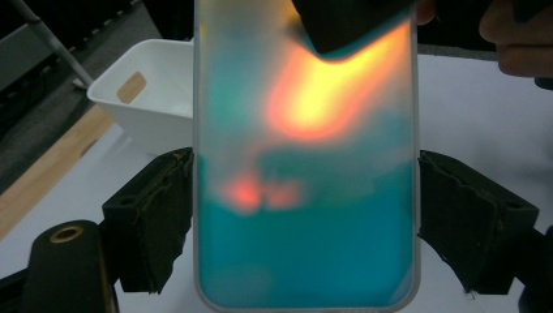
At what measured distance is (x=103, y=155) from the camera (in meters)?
0.352

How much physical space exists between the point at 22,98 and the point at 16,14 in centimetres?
48.6

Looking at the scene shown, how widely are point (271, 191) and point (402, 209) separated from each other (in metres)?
0.040

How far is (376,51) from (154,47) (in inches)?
11.59

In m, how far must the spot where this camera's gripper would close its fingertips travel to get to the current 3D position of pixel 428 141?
0.224

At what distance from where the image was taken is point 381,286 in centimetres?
8.2

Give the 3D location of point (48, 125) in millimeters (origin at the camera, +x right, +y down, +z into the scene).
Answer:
(-1199, -164, 1479)

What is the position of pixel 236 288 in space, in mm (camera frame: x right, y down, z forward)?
(-12, 39, 82)

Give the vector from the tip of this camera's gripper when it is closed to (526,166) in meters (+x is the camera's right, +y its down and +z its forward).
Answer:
(0.215, 0.001, 0.139)

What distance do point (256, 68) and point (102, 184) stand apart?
0.309m

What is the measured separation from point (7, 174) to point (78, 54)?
3.122ft

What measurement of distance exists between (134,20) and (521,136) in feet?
7.816

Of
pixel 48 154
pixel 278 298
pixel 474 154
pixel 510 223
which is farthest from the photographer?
pixel 48 154

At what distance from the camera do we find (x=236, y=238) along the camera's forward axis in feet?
0.279

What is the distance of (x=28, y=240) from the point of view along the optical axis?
0.971ft

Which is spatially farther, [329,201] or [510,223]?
[329,201]

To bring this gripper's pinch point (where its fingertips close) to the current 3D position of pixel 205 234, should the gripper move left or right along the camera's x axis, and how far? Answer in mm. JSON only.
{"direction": "left", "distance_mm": 31}

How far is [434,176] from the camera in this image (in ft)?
0.259

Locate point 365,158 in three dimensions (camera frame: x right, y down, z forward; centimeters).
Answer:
(2.7, 0.0, 8.7)

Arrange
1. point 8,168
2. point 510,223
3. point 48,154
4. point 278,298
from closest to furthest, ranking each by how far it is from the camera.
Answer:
point 510,223 → point 278,298 → point 48,154 → point 8,168

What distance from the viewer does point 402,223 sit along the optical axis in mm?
84

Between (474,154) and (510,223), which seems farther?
(474,154)

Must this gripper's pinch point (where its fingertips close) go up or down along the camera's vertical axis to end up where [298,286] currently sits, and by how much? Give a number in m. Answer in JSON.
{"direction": "down", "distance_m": 0.030}

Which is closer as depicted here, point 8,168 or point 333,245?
point 333,245

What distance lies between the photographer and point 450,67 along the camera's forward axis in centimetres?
34.1

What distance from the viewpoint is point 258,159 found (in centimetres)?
8.8

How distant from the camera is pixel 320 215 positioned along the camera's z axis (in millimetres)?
85
